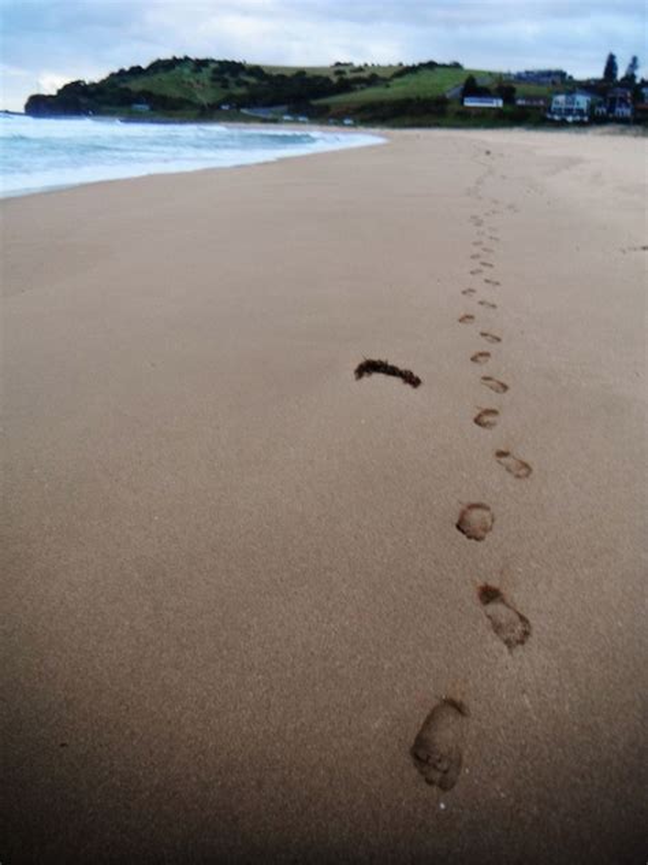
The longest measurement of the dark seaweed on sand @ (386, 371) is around 26 centimeters.
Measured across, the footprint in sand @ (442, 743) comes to 11 centimeters.
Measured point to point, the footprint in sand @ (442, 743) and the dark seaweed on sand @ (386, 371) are 149 centimeters apart.
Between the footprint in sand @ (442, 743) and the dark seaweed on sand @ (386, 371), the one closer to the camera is the footprint in sand.
